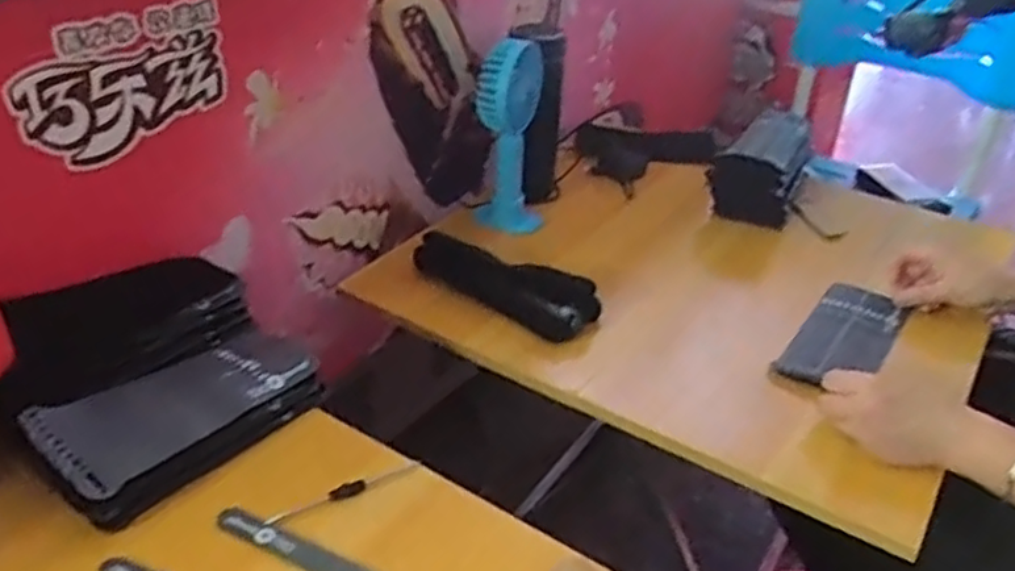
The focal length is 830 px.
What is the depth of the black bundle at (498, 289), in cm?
85.9
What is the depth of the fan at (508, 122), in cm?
95.0
